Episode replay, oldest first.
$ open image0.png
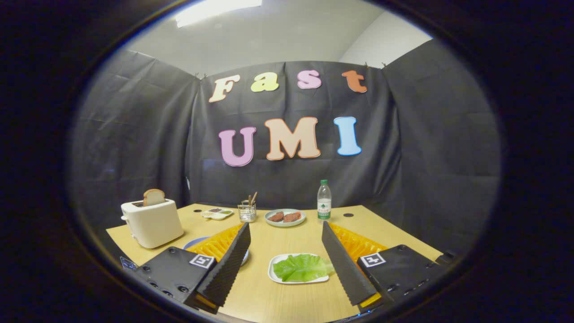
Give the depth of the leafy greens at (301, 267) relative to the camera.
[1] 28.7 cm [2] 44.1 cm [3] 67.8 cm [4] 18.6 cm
[1] 28.7 cm
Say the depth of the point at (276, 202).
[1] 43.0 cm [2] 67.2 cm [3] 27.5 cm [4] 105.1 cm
[4] 105.1 cm
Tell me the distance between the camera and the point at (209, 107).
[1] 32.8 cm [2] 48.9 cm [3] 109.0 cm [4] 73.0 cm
[3] 109.0 cm
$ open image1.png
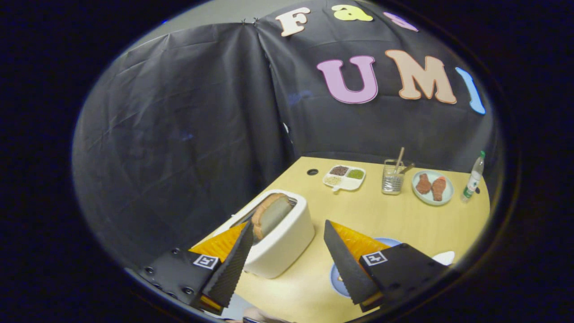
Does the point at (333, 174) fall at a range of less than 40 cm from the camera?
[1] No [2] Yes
[1] No
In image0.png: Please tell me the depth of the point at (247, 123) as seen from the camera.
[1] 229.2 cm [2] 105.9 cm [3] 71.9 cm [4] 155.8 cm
[2] 105.9 cm
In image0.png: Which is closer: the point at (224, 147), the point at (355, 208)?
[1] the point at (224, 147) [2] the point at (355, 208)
[2] the point at (355, 208)
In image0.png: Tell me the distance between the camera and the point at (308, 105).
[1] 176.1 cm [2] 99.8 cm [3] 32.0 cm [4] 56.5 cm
[2] 99.8 cm
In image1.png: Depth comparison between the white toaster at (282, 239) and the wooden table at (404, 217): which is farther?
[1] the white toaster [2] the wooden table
[2] the wooden table
